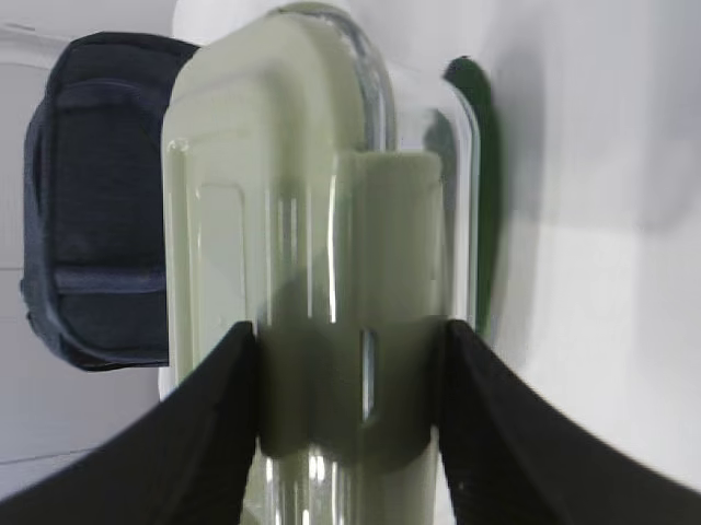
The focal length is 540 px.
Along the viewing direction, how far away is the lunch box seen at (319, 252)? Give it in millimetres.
100 millimetres.
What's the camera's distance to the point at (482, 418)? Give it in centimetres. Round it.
8 centimetres.
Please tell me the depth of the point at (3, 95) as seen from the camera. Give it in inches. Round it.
40 inches.
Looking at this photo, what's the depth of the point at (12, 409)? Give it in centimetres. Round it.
112 centimetres.
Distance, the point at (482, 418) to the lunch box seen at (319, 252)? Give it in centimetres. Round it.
4 centimetres.
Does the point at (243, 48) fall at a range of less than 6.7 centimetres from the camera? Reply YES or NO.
NO.
